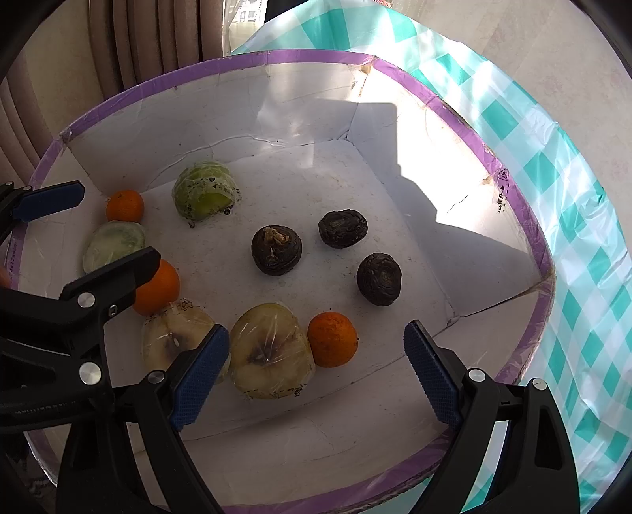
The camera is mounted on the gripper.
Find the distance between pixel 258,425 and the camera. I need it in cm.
14.1cm
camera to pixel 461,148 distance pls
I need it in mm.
153mm
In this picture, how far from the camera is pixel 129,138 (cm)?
14.5cm
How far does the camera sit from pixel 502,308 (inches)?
5.4in
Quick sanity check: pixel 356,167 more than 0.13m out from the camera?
yes
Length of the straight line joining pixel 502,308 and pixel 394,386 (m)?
0.096m
